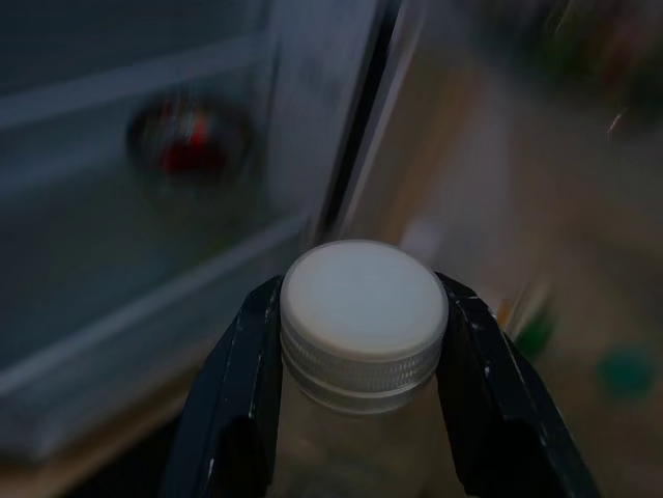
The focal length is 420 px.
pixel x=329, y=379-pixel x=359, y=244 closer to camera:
pixel x=329, y=379
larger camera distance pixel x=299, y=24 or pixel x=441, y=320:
pixel x=299, y=24
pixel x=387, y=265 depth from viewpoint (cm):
10.1
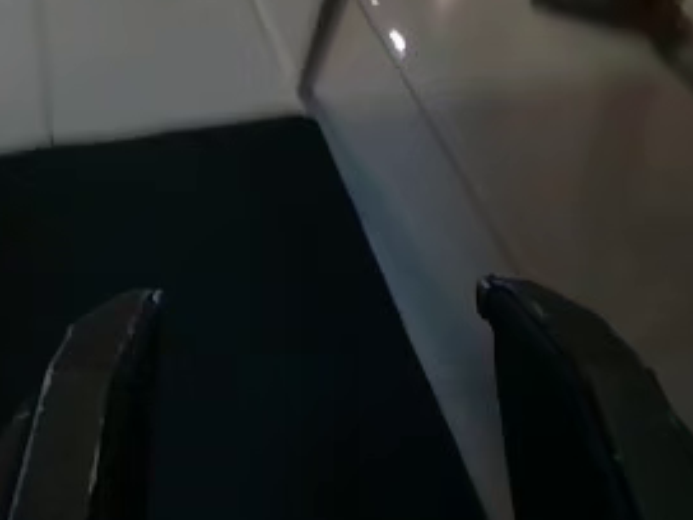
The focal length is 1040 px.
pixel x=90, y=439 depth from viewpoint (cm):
8.0
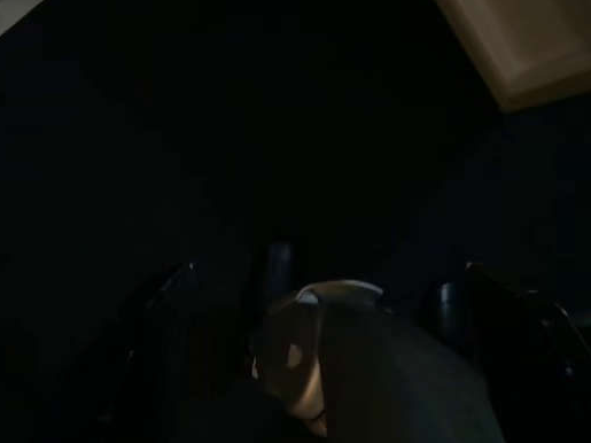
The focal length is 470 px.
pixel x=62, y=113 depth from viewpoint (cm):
58.7
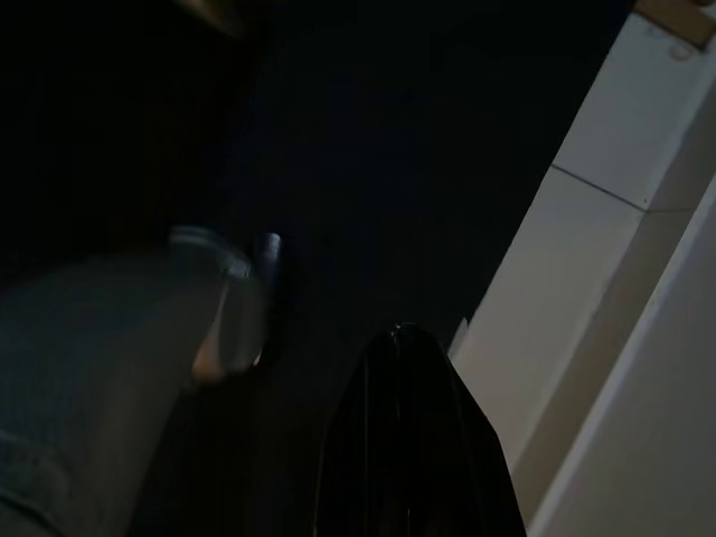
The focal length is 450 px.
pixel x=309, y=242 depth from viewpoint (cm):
66.1
